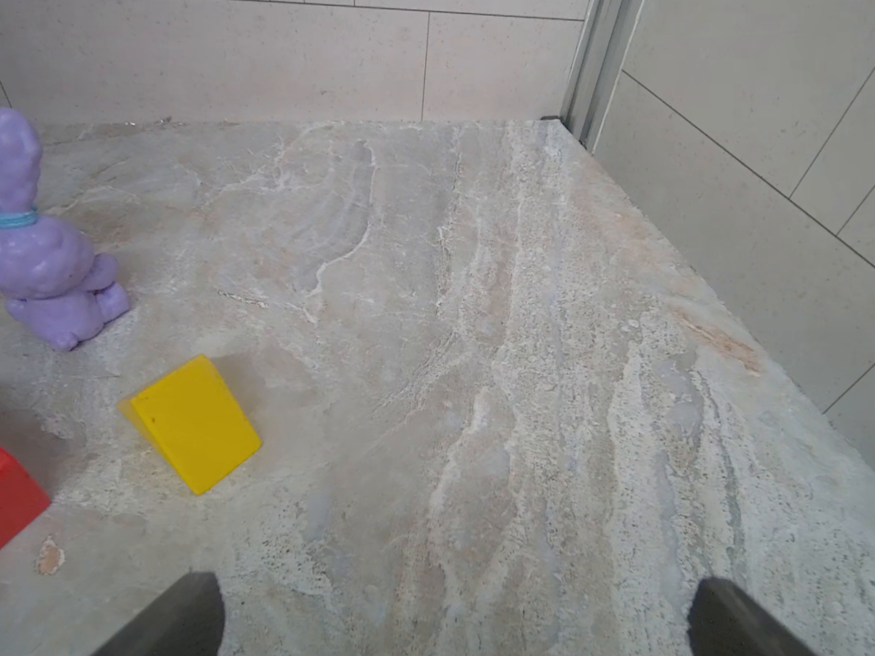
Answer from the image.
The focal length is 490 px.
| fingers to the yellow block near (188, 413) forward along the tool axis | 9 centimetres |
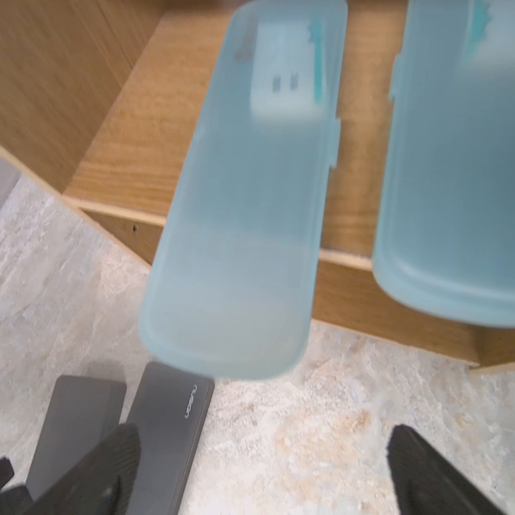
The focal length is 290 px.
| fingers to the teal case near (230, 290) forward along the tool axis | 5 centimetres |
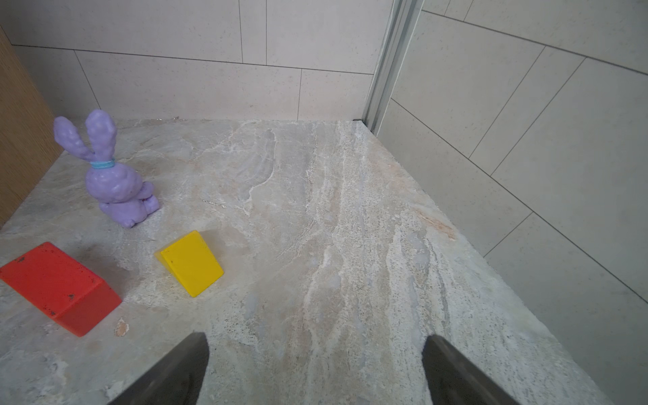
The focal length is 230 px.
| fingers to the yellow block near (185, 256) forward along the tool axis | 8 centimetres |
